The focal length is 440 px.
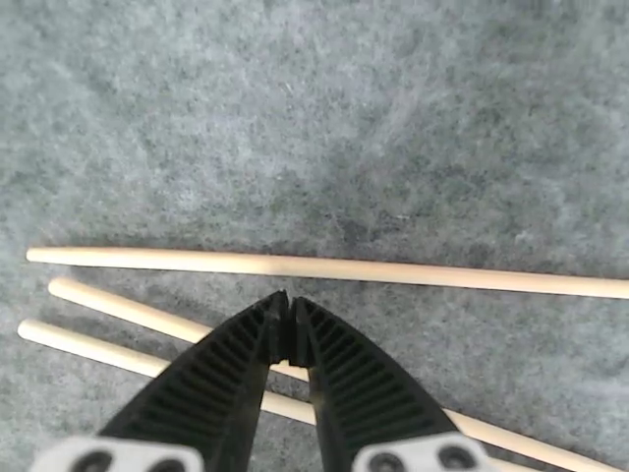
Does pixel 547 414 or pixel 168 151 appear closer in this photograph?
pixel 168 151

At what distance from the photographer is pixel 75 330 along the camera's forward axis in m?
0.131

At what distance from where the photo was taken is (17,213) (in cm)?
12.4

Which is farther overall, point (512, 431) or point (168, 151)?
point (512, 431)

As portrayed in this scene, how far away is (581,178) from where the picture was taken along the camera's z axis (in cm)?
12.9

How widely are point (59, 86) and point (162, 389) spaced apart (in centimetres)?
8.6

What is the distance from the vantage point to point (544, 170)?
12.8 cm

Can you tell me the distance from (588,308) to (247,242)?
0.347 ft

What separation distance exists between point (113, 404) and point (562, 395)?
141 mm

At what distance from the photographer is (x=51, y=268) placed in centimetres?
12.7

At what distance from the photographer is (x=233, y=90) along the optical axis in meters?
0.121

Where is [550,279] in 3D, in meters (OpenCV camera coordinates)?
(0.067, 0.013, 0.132)

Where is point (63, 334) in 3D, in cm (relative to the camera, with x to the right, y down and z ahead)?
(-7.6, 2.9, 13.0)

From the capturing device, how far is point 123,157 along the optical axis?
0.403ft

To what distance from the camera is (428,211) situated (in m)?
0.128

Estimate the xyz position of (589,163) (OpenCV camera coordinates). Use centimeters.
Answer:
(7.6, -2.1, 12.8)

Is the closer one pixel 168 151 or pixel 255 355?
pixel 255 355

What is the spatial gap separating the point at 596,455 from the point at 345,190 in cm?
12.3

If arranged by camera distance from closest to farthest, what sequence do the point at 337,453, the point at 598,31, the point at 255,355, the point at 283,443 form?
the point at 337,453 < the point at 255,355 < the point at 598,31 < the point at 283,443

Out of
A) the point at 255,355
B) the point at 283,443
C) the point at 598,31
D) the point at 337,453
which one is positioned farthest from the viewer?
the point at 283,443

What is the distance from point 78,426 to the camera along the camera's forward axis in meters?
0.137

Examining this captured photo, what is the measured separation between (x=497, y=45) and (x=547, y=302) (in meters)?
0.076

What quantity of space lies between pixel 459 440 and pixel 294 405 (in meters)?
0.070
